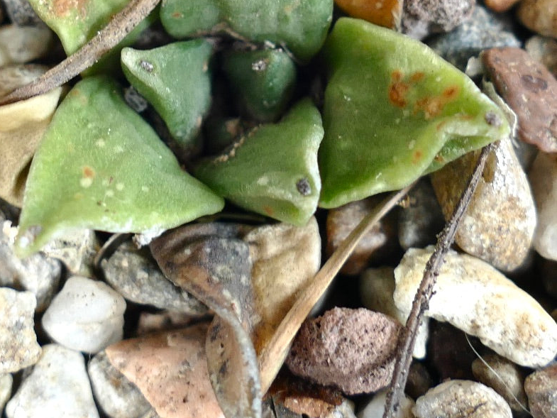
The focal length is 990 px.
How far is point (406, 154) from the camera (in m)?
0.080
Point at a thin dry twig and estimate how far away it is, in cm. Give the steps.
Location: (316, 292)
Edges: (261, 393), (411, 184)
Size in the image = sqrt((411 - 261)**2 + (393 - 184)**2) = 257 px
Actual size ~ 2.2 cm
Distance = focal length * actual size / size in the image = 990 * 2.2 / 257 = 8.5 cm
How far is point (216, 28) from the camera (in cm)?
9.1
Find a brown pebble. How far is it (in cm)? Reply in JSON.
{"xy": [346, 349], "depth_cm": 8.5}
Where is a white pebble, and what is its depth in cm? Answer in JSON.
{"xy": [85, 315], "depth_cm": 9.1}
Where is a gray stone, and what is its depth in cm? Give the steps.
Location: (490, 206)
Edges: (471, 152), (514, 269)
Size in the image = sqrt((514 - 471)**2 + (269 - 152)**2) = 125 px
Actual size ~ 1.1 cm
Distance = focal length * actual size / size in the image = 990 * 1.1 / 125 = 8.7 cm
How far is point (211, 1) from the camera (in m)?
0.088
